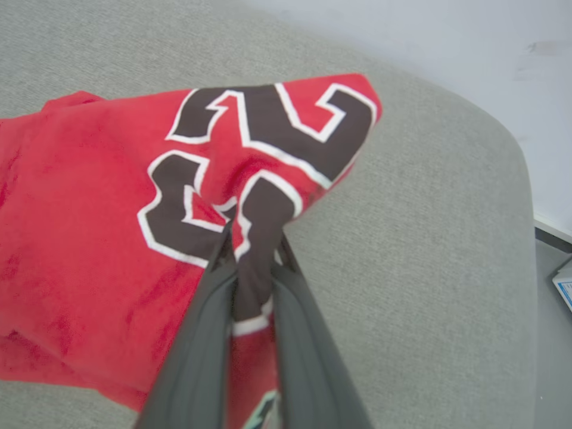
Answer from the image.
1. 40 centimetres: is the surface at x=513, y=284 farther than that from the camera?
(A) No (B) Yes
(A)
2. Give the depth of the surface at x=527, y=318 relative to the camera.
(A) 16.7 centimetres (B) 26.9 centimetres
(B)
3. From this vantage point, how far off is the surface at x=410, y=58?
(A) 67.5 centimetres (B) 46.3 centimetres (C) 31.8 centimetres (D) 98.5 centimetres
(B)
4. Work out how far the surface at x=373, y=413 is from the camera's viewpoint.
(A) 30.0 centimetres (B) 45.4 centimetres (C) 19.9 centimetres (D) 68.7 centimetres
(C)
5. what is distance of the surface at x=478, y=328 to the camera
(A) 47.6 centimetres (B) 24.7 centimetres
(B)
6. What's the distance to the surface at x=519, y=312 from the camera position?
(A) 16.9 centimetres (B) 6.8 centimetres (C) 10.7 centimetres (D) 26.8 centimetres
(D)
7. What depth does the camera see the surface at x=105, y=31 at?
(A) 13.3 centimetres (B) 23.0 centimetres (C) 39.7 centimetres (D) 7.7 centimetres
(B)
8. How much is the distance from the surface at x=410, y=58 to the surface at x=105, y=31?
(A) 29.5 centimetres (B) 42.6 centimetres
(B)
